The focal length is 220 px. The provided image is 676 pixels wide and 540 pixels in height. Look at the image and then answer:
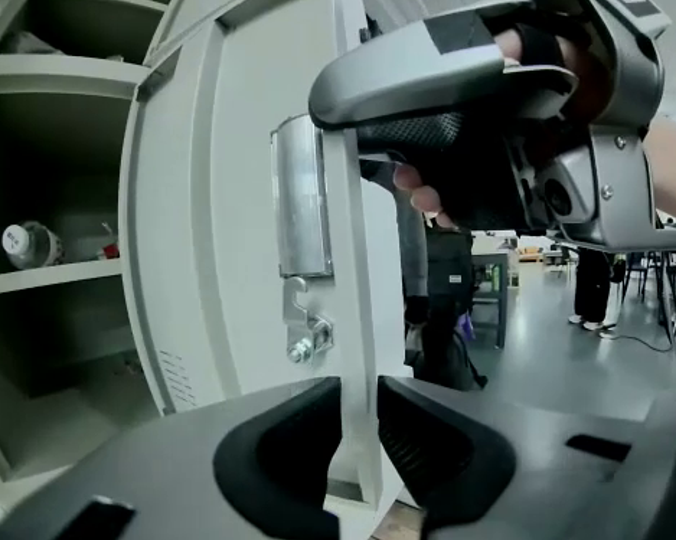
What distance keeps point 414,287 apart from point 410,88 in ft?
2.544

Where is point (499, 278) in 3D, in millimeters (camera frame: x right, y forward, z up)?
(1290, 1478, -66)

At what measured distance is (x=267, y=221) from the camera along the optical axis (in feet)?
0.445

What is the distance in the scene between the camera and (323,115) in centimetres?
8.4

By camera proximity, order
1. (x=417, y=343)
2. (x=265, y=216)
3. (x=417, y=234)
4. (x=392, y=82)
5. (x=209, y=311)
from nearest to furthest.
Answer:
(x=392, y=82), (x=265, y=216), (x=209, y=311), (x=417, y=234), (x=417, y=343)

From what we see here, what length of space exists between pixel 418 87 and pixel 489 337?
2075 millimetres

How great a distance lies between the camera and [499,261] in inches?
57.05

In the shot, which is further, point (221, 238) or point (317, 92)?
point (221, 238)

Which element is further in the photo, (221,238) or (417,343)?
(417,343)

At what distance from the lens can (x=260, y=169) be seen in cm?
13.5

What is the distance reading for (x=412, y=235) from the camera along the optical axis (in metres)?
0.798

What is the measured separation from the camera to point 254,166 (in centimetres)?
13.7

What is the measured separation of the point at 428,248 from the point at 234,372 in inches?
36.00

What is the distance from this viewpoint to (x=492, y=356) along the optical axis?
1.374 m

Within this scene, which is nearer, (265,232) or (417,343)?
(265,232)

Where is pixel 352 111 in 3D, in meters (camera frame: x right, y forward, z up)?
(0.005, 0.078, 0.065)

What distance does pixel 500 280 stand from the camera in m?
1.456

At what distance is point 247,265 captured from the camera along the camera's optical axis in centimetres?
14.4

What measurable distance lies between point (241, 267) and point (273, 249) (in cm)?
3.0

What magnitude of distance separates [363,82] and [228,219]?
12.3 cm

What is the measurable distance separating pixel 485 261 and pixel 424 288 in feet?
3.908

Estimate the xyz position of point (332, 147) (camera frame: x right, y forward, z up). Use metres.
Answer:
(-0.004, 0.109, 0.066)

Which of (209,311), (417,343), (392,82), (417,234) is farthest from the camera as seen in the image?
(417,343)
